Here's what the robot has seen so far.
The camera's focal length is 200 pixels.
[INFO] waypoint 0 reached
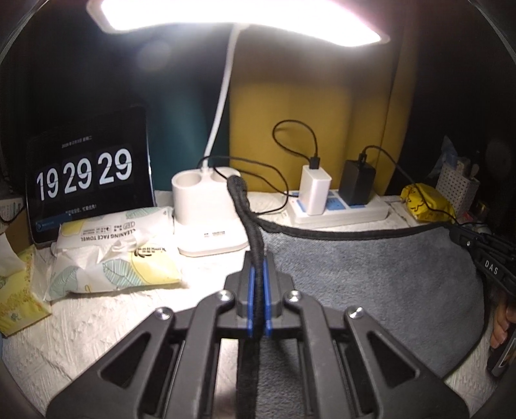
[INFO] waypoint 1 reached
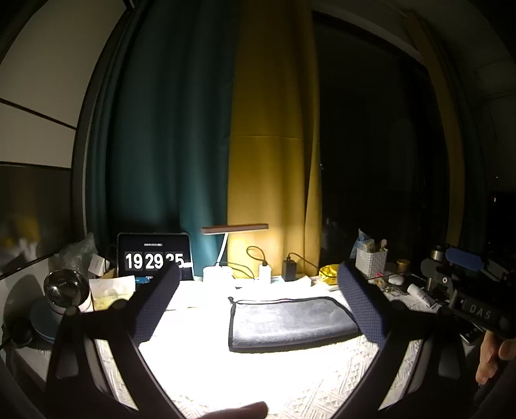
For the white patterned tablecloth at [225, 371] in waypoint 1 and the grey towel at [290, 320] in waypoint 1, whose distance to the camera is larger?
the grey towel
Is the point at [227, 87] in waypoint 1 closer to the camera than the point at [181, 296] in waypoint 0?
no
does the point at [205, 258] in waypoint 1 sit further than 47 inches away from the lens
no
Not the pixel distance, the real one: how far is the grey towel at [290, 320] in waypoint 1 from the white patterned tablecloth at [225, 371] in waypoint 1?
8.4 inches
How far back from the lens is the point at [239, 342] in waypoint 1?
13.0 inches
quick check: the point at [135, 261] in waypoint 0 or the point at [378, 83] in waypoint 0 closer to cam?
the point at [135, 261] in waypoint 0
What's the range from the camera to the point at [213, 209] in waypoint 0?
10.0 inches
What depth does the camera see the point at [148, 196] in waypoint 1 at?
23.4 inches
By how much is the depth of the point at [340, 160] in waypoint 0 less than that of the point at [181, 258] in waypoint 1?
10.9 inches
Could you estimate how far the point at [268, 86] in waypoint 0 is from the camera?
9.4 inches
